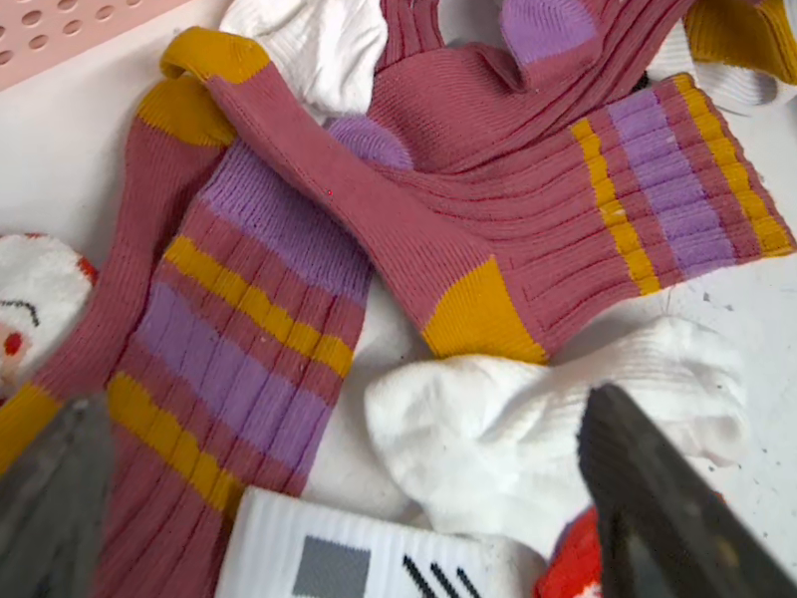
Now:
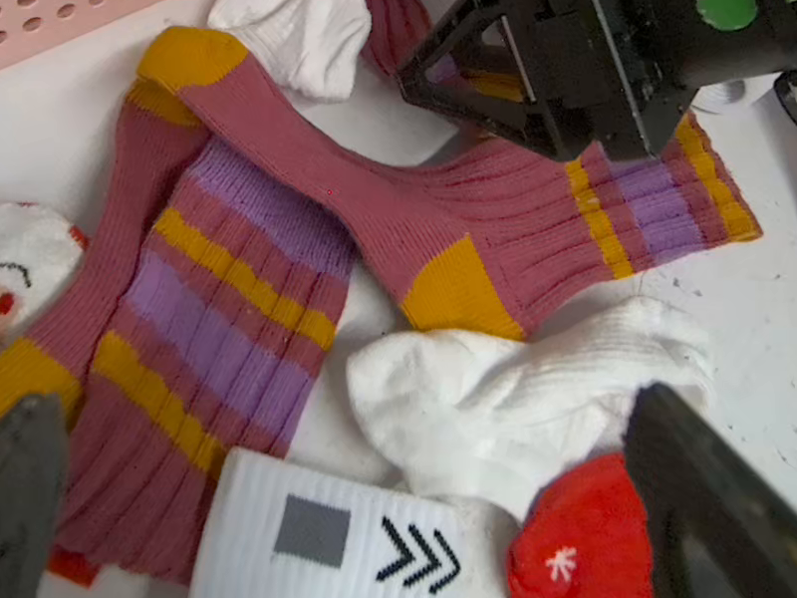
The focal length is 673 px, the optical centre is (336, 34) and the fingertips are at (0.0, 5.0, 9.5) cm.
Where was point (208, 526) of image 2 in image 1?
[225, 569]
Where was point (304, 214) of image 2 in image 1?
[319, 235]
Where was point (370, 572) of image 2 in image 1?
out of view
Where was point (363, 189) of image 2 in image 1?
[384, 205]
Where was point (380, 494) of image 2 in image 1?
[400, 532]
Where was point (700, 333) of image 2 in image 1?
[733, 355]
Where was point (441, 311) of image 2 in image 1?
[462, 336]
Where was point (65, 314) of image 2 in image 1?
[75, 353]
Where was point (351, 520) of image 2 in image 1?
[371, 560]
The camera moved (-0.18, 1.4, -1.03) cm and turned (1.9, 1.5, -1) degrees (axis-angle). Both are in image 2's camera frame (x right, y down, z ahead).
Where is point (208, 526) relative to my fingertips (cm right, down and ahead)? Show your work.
In image 1: (225, 569)
Lens distortion: small
Without the rotation = (225, 569) rotated by (-1.9, -1.5, 1) degrees = (194, 607)
Parallax in y = 607 - 526 = 81 px
Pixels from centre = 607 - 34 = 573 px
Depth = (focal length * move down - pixels from centre * move ahead) / parallax = (673 * 1.4 - 573 * (-1.03)) / 81 = (942.2 - (-590.19)) / 81 = 1532.39 / 81 = 18.9 cm
Right of the camera: about -3.6 cm
Down from the camera: about 13.0 cm
From the fingertips = (right, down, depth) - fingertips = (-3.6, 13.0, 18.9) - (0.0, 5.0, 9.5) = (-3.6, 8.0, 9.4) cm
Between the fingers? no
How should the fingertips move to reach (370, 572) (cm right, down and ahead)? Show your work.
In image 1: out of view, so can't triangulate
Estimated depth: about 20.3 cm
Right of the camera: about 1.0 cm
Down from the camera: about 15.2 cm
From the fingertips = (right, down, depth) - fingertips = (1.0, 15.2, 20.3) - (0.0, 5.0, 9.5) = (1.0, 10.2, 10.8) cm
Between the fingers? no
